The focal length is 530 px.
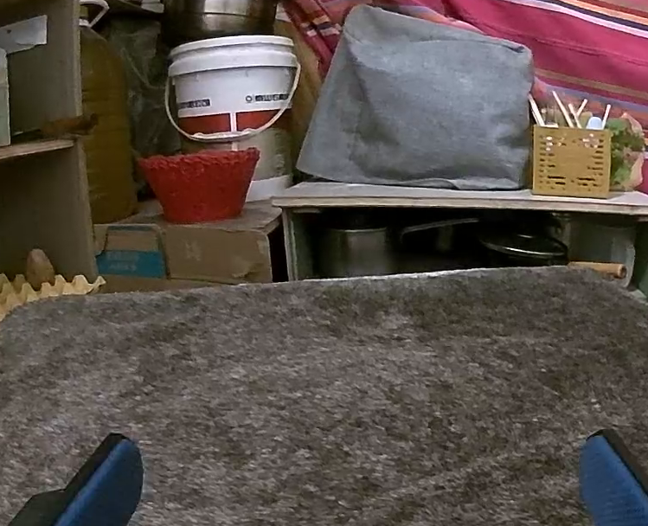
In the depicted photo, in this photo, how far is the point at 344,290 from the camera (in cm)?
58.4

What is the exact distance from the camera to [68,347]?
18.63 inches

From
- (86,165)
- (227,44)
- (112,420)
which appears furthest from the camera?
(227,44)

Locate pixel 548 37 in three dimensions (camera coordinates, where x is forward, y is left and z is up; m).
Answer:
(1.137, -0.535, 0.555)

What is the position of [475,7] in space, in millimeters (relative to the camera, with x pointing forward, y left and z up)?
(1163, -358, 628)

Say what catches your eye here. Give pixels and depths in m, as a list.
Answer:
- low cabinet (469, 205): 0.903 m
- shaggy grey-brown rug (357, 430): 0.339 m

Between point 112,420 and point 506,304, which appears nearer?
point 112,420

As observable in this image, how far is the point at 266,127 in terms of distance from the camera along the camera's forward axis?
1.13 metres

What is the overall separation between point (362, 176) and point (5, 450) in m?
0.92

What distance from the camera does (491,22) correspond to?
45.81 inches

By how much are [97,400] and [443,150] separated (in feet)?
2.62

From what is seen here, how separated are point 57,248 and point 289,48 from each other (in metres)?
0.65

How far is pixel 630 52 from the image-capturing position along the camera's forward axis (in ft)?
3.65

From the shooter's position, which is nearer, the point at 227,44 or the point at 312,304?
the point at 312,304

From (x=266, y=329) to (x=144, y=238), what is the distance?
50.2 centimetres

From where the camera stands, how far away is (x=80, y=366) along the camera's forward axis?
1.436 feet

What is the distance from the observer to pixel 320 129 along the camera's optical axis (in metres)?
1.14

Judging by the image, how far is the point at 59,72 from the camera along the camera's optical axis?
833 mm
